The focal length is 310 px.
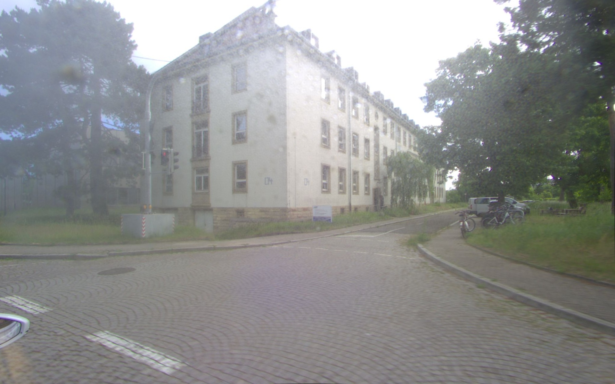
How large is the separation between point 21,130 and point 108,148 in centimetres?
477

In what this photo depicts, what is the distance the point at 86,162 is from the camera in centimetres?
2105

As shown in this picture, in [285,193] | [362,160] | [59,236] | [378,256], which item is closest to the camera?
[378,256]

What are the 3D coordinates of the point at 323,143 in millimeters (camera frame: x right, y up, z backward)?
(1177, 4061, -24604)

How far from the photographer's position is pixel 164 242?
1185 cm

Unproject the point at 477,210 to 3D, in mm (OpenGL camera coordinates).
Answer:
(16597, -1172, -30830)

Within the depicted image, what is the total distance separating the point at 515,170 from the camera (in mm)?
22334

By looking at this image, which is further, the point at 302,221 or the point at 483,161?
the point at 483,161

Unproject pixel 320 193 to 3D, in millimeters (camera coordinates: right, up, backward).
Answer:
(997, 305, -24123)

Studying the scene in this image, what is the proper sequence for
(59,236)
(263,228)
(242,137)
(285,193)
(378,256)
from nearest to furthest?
(378,256) → (59,236) → (263,228) → (285,193) → (242,137)

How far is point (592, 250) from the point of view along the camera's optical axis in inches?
328

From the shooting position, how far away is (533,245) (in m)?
8.70

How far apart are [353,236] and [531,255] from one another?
279 inches

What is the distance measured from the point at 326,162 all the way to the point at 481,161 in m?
11.4

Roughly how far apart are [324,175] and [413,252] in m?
16.4

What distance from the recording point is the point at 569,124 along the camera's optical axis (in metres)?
10.4

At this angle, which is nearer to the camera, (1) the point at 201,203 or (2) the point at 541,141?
(2) the point at 541,141

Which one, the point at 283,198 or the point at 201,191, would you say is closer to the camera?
the point at 283,198

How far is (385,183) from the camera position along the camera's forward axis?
38.0 m

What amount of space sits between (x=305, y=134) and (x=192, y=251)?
13.5m

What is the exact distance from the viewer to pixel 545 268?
6663mm

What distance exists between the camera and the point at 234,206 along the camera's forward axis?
23.0 m

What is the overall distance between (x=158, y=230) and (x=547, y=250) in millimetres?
12836
